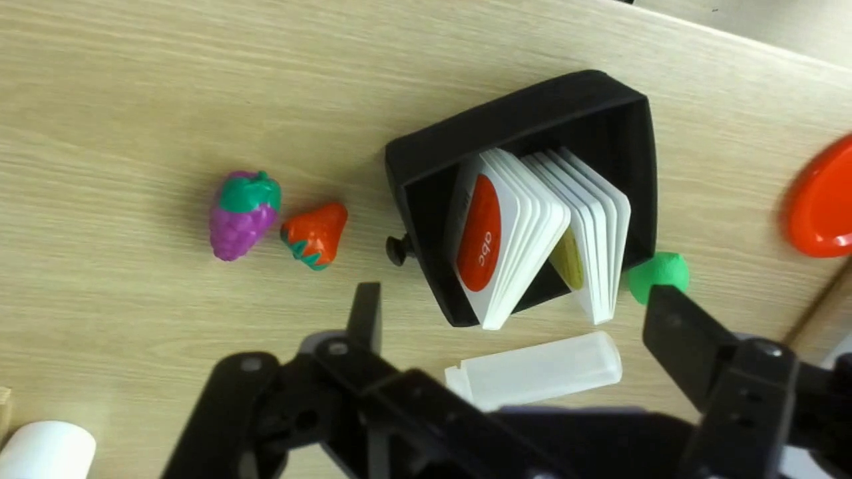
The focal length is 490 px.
Operator: Quick one: depth of the toy strawberry? No need to be exact.
Robot: Roughly 345 mm.
Operator: Give me the width of the toy strawberry, please. No need to be exact.
Robot: Roughly 42 mm.
